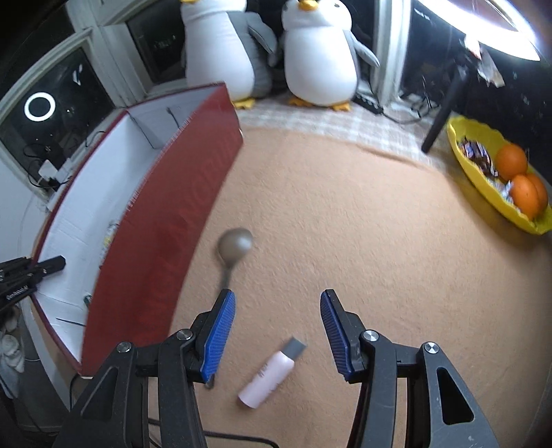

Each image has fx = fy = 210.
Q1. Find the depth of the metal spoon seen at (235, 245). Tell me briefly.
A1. 0.206 m.

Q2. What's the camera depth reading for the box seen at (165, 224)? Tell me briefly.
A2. Close to 0.165 m.

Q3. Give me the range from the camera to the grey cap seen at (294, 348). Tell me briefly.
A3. The depth is 0.154 m.

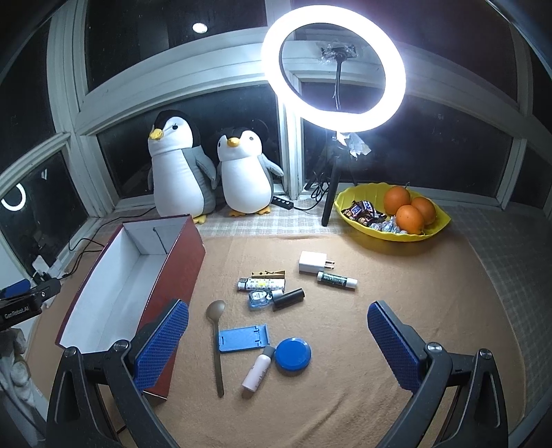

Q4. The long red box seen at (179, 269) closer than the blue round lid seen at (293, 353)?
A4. No.

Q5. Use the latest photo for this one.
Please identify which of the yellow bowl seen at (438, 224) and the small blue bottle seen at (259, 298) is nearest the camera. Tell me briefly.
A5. The small blue bottle is nearer.

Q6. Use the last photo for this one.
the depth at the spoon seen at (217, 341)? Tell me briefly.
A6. The camera is 0.294 m from the spoon seen at (217, 341).

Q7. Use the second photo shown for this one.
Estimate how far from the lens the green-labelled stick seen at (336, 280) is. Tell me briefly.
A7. Roughly 0.352 m from the viewpoint.

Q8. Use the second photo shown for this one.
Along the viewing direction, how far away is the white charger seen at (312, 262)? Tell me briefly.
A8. It's about 0.375 m away.

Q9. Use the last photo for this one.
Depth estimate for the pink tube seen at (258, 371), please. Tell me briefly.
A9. It's roughly 0.244 m from the lens.

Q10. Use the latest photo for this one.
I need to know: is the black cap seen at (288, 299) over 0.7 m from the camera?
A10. No.

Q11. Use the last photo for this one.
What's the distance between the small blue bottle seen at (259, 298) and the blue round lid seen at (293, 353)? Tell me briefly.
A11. approx 0.107 m

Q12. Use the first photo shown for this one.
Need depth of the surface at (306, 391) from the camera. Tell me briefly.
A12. About 0.148 m from the camera.

